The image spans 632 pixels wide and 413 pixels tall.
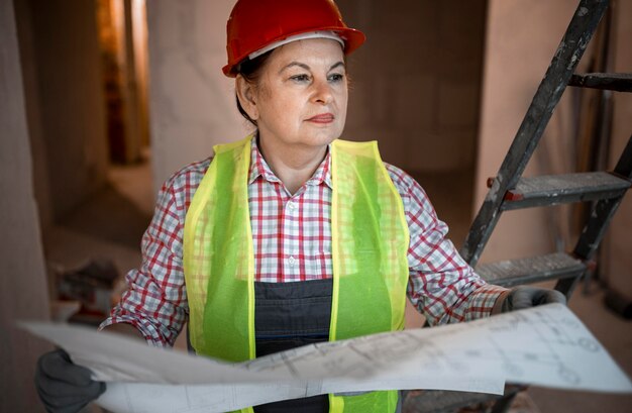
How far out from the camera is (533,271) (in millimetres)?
1813

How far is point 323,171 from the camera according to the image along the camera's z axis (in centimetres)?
144

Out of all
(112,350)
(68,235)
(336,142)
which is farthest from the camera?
(68,235)

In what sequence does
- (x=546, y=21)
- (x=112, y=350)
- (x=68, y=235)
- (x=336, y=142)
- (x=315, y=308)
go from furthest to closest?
(x=68, y=235)
(x=546, y=21)
(x=336, y=142)
(x=315, y=308)
(x=112, y=350)

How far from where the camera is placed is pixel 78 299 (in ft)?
11.2

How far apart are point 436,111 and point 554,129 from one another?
11.4 ft

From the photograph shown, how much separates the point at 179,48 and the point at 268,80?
253cm

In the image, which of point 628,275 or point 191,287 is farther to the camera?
point 628,275

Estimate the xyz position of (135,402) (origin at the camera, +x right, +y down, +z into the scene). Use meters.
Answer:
(-0.35, 0.38, 1.13)

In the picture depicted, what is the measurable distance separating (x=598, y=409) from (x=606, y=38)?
7.79 feet

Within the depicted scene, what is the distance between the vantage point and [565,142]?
399 centimetres

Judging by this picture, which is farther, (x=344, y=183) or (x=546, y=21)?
(x=546, y=21)

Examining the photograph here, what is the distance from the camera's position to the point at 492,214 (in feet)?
5.42

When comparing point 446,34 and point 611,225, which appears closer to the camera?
point 611,225

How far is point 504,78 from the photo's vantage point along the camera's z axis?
3730 millimetres

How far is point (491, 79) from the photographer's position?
3.77m

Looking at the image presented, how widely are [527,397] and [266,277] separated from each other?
204 centimetres

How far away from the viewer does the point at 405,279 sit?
141cm

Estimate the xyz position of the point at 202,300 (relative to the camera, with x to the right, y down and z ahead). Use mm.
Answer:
(-272, 225, 1387)

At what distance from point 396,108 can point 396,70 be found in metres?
0.48

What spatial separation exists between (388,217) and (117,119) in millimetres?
7519

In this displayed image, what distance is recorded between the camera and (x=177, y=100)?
3.79m

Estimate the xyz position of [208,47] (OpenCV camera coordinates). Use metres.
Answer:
(-0.68, -1.00, 3.66)
